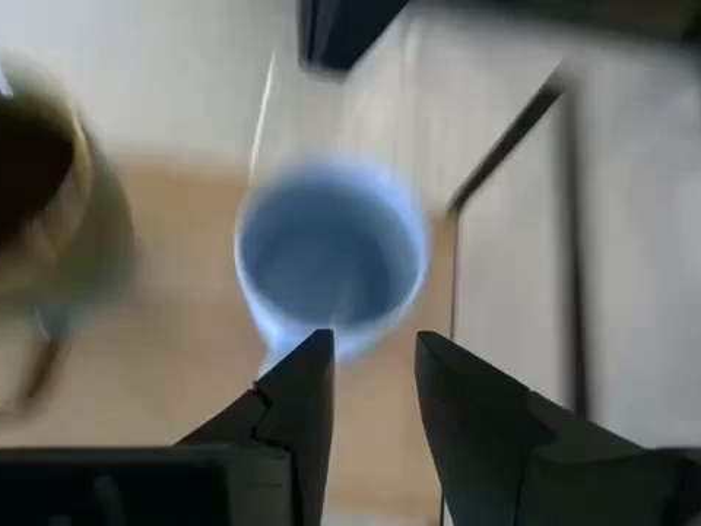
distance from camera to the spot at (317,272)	28.2 centimetres
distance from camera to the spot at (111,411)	28.4 centimetres
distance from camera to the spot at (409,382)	31.7 centimetres
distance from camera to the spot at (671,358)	37.9 centimetres
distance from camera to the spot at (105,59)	40.6 centimetres
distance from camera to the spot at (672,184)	43.9 centimetres
